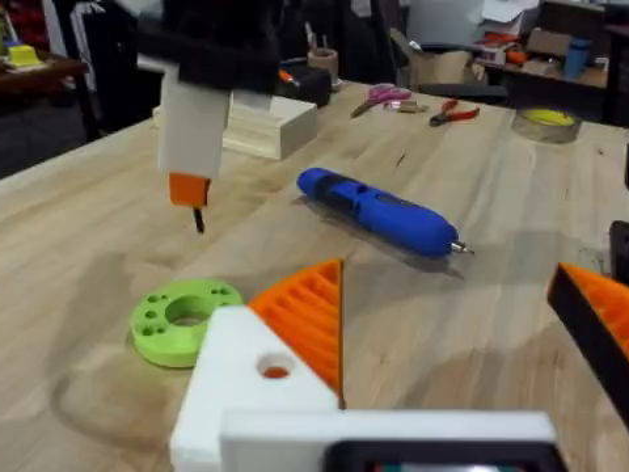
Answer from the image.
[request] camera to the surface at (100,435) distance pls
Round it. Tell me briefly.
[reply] Roughly 31 centimetres from the viewpoint.
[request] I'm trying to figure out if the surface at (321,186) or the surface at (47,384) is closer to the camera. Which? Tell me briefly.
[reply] The surface at (47,384), it seems.
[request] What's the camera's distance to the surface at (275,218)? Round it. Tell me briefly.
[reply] The depth is 55 centimetres.
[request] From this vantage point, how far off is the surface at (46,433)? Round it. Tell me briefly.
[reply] The depth is 31 centimetres.
